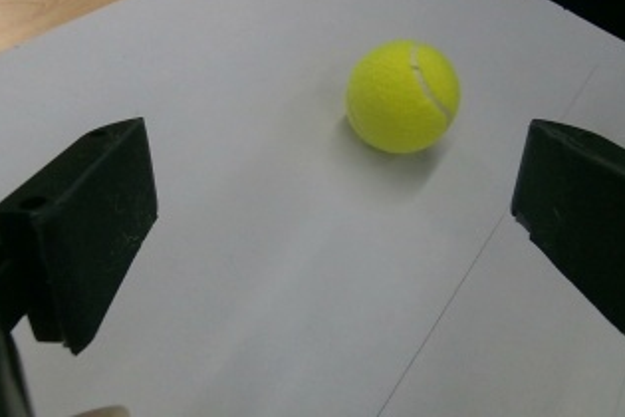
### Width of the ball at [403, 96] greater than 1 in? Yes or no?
Yes.

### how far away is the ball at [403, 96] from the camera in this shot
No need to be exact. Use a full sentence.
Relative to the camera, the ball at [403, 96] sits at a depth of 9 in.

